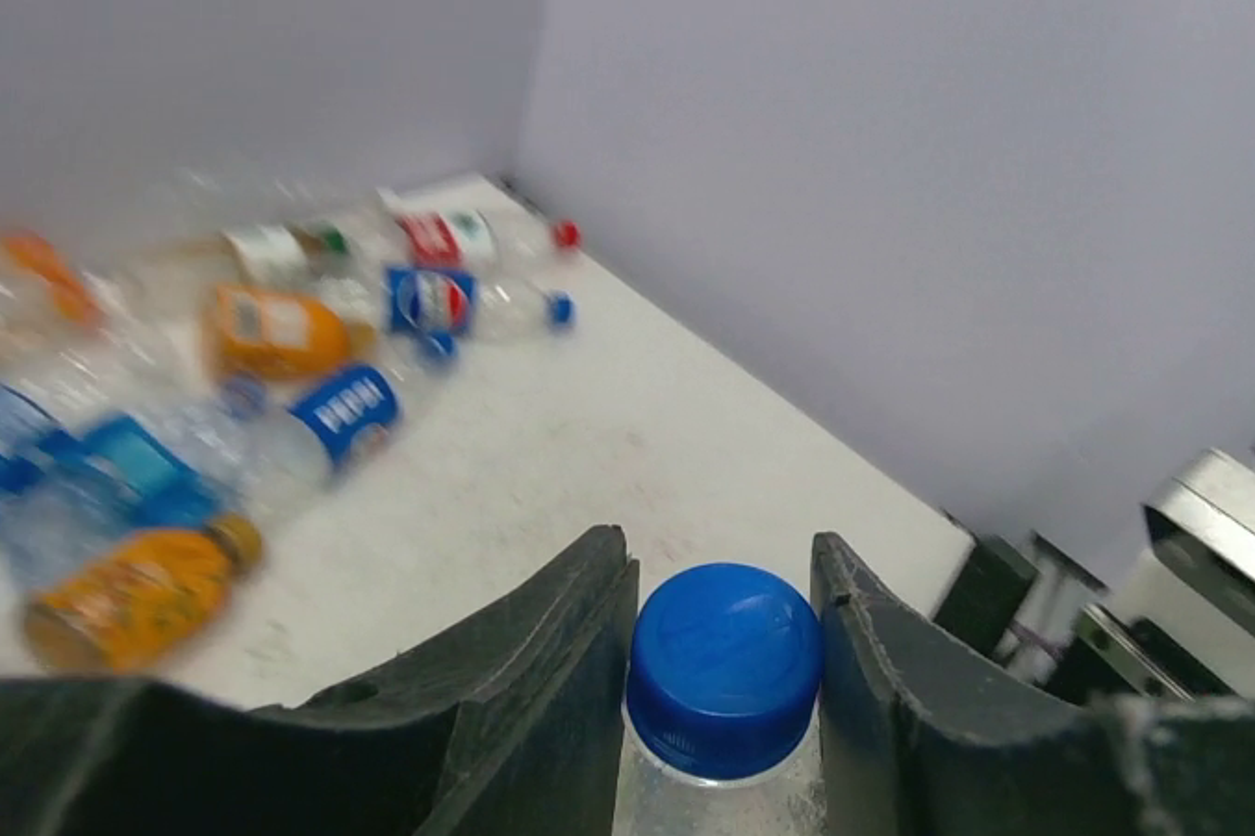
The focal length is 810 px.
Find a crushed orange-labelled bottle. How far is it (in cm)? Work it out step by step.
Position in the image: (147, 592)
Edge pixels: (117, 546), (177, 642)
Apparent span = sqrt((177 - 117)^2 + (642 - 546)^2) = 113 px
Actual span ≈ 6.2 cm
Distance = focal length * actual span / apparent span = 810 * 6.2 / 113 = 44.4 cm
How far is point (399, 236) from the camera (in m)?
0.728
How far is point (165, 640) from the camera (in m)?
0.442
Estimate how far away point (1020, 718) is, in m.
0.068
